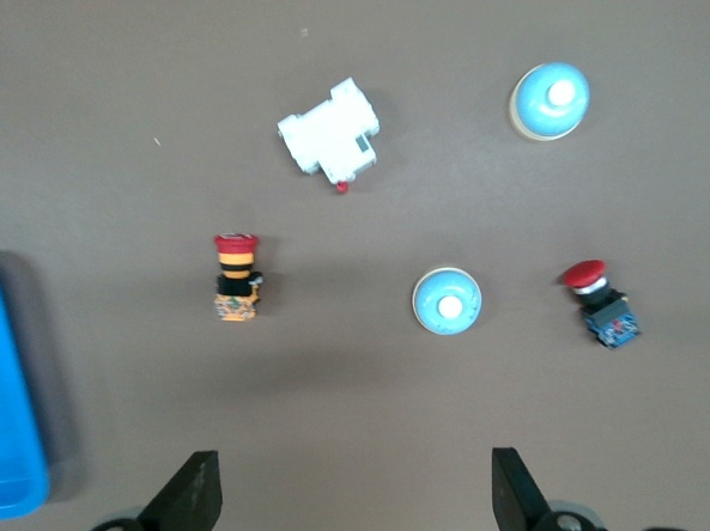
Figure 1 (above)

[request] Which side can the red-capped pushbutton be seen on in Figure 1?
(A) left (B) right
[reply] B
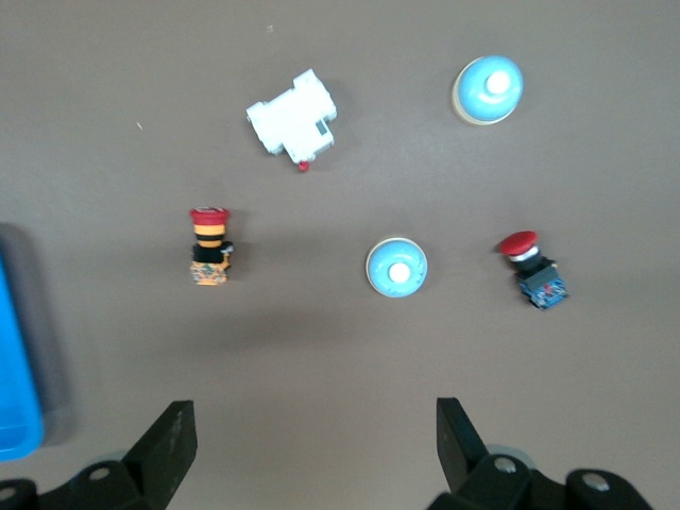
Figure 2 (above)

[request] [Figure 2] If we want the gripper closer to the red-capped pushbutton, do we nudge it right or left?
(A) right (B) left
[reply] A
